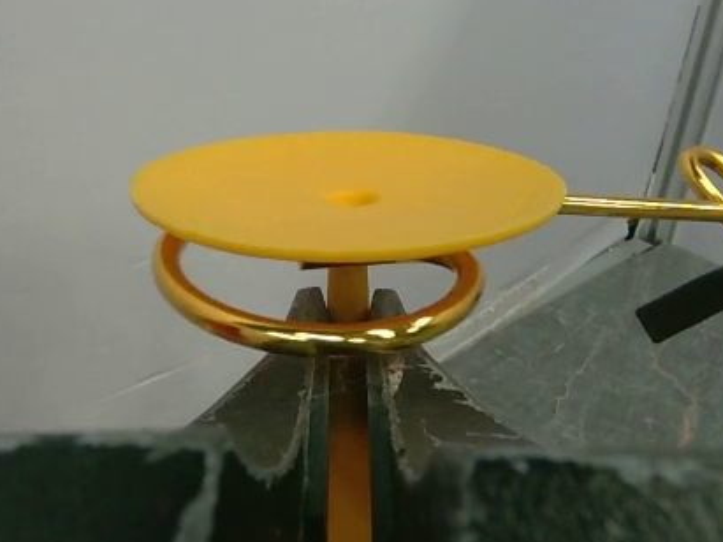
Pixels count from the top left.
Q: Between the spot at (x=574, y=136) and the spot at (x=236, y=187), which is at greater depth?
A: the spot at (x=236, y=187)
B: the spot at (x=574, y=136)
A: B
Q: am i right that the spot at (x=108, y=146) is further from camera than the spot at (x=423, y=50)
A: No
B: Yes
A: A
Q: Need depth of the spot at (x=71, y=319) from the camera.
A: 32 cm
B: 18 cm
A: A
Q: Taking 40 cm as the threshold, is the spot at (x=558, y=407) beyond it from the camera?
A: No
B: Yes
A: B
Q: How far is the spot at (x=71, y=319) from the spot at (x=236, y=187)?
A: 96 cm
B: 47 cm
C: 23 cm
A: C
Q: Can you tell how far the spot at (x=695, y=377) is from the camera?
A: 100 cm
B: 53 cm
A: B
